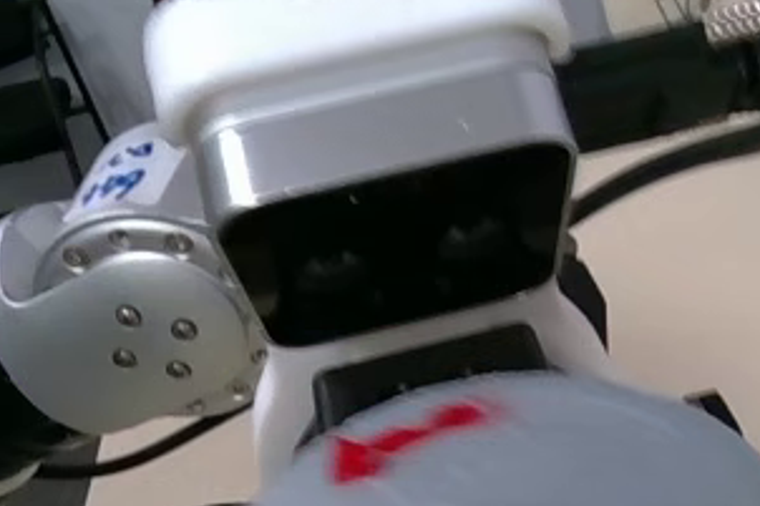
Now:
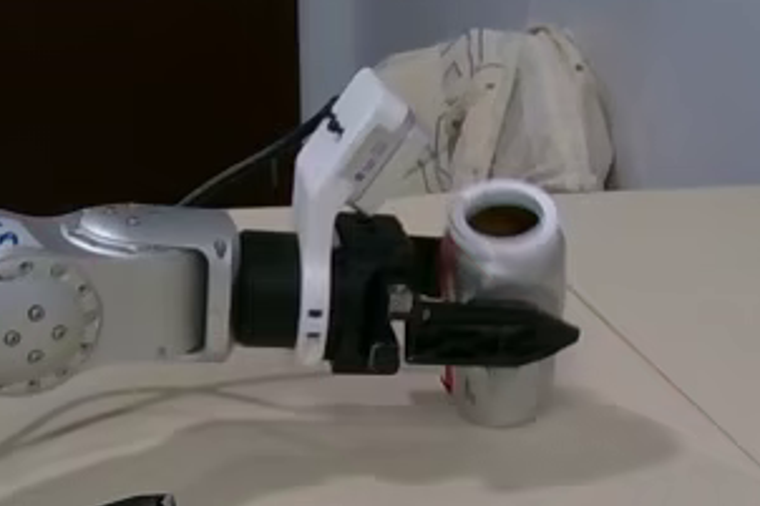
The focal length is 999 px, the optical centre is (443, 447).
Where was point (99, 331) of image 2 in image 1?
moved
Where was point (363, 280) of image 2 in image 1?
moved
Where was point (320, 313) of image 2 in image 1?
moved
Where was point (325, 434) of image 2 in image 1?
hidden
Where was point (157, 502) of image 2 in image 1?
on the gripper
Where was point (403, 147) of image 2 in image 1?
moved
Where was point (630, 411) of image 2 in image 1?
out of view
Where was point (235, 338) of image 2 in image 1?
moved
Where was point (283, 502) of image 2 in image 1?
out of view
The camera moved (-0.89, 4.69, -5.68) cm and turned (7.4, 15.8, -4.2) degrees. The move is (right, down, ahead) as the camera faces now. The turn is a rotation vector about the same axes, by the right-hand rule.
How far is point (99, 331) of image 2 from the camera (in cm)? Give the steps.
Same point in image 1: it moved, so can't triangulate
Depth by eye ≈ 36.6 cm
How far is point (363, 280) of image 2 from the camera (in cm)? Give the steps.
Same point in image 1: it moved, so can't triangulate
Depth by eye ≈ 39.1 cm
